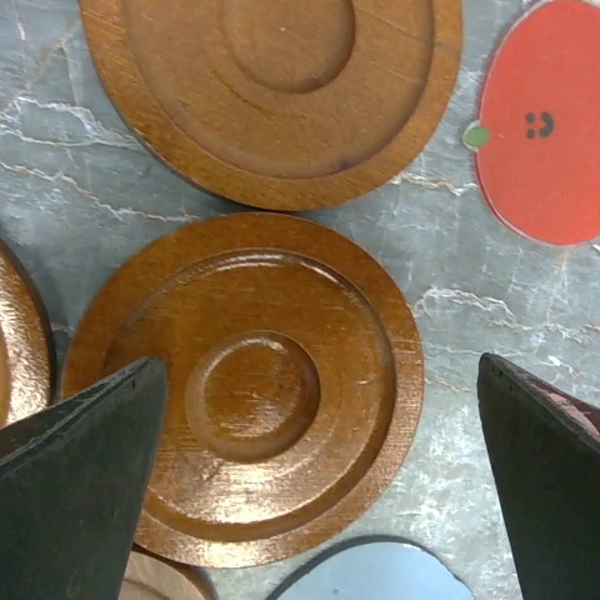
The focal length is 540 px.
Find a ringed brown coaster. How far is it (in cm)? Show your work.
Pixel: (253, 299)
Edge pixels: (177, 230), (327, 538)
Size in pixels = sqrt((327 - 177)^2 + (538 - 230)^2) = 343 px
Real size: about 10.9 cm
Distance = focal length * real size / size in pixels = 540 * 10.9 / 343 = 17.2 cm
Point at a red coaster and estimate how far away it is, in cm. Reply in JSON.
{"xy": [565, 103], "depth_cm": 19.3}
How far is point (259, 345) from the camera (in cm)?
16.8
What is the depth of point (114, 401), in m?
0.113
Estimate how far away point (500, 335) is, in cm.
19.9
